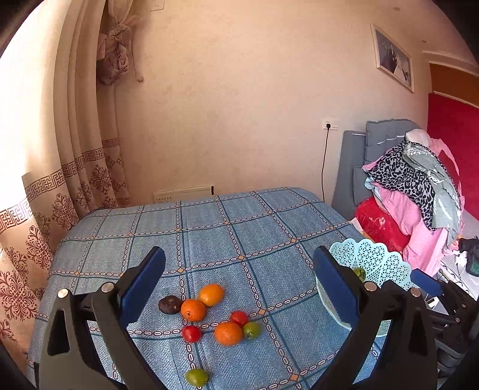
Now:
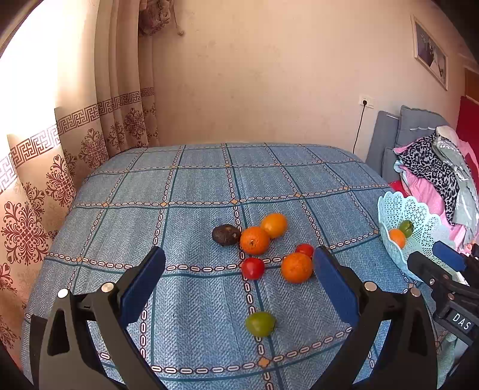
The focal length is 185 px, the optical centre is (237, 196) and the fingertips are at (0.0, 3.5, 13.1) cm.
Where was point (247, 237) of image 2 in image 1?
[184, 309]
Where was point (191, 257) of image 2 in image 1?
[144, 324]
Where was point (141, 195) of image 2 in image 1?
[104, 266]
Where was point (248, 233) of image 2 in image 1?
[185, 305]
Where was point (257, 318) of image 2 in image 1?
[193, 373]
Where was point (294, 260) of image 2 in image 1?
[223, 329]
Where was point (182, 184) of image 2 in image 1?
[137, 254]
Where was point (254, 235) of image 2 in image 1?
[190, 307]
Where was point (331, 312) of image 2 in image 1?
[264, 368]
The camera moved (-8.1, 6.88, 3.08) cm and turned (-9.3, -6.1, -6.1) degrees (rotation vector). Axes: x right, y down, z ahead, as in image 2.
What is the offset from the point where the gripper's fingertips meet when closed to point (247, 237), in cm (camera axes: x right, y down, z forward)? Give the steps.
In image 1: (184, 309)
Lens distortion: too large to triangulate
Depth ≈ 23.2 cm
Right of the camera = (x − centre x) × depth / focal length = (247 − 237) × 23.2 / 185 = 1.3 cm
Down from the camera = (y − centre y) × depth / focal length = (237 − 196) × 23.2 / 185 = 5.1 cm
From the fingertips = (right, down, depth) − fingertips = (1.3, 5.1, 23.2) − (0.0, 3.5, 13.1) = (1.3, 1.6, 10.1) cm
Between the fingers? no
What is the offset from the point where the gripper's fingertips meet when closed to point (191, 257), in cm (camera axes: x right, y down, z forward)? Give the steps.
In image 1: (144, 324)
Lens distortion: too large to triangulate
Depth ≈ 22.6 cm
Right of the camera ≈ -6.0 cm
Down from the camera ≈ 7.9 cm
From the fingertips = (right, down, depth) − fingertips = (-6.0, 7.9, 22.6) − (0.0, 3.5, 13.1) = (-6.0, 4.4, 9.5) cm
Between the fingers? no
